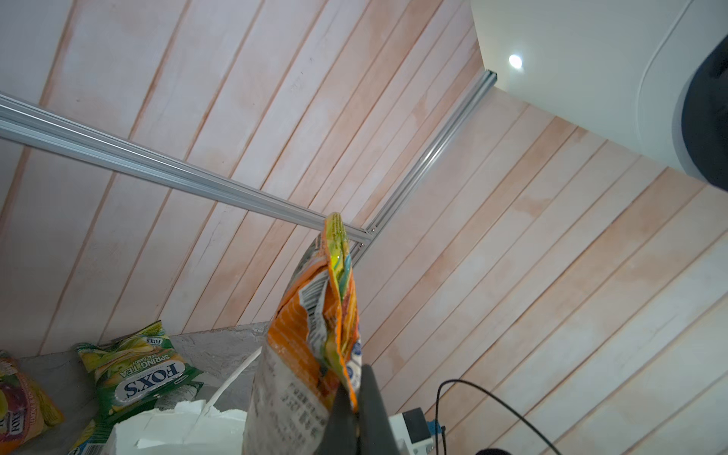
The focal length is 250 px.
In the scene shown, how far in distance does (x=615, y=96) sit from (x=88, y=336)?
106.8 cm

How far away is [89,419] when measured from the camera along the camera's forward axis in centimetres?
39.2

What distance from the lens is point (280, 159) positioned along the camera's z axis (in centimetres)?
50.1

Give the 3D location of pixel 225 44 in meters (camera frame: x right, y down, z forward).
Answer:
(-0.178, -0.241, 0.344)

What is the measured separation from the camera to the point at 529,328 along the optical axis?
0.63m

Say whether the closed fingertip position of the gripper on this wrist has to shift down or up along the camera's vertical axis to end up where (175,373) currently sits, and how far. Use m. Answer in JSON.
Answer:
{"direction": "down", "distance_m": 0.185}

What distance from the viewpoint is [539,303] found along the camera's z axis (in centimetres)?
62.9

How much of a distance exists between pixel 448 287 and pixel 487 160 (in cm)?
35.8

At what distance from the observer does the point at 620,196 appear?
0.58m

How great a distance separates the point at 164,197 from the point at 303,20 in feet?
1.10

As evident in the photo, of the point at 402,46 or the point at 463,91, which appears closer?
the point at 402,46

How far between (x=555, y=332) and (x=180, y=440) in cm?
73.7

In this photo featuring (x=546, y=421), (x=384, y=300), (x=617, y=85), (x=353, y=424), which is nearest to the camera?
(x=353, y=424)

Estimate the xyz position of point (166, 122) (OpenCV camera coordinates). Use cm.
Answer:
(-26.3, -14.5, 35.2)

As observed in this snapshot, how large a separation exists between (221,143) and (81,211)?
0.20 meters

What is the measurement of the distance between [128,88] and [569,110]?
2.807 ft

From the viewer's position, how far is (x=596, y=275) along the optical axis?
0.58 metres

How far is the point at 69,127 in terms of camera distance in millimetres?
266

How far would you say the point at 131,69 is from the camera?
0.986ft

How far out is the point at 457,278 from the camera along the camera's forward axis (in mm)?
728

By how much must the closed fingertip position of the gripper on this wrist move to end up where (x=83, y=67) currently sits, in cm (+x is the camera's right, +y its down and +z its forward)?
(-29.6, -22.2, 18.2)

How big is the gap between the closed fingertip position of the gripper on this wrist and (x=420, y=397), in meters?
0.77

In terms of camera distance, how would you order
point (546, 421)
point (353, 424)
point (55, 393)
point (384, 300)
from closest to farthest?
point (353, 424)
point (55, 393)
point (546, 421)
point (384, 300)

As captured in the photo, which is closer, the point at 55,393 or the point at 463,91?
the point at 55,393

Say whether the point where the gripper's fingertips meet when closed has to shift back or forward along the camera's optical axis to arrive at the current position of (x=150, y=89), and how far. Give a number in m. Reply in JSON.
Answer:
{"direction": "forward", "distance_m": 0.228}

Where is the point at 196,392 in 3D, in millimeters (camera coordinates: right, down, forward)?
(-314, 290, 501)

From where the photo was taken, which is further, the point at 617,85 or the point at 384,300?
the point at 384,300
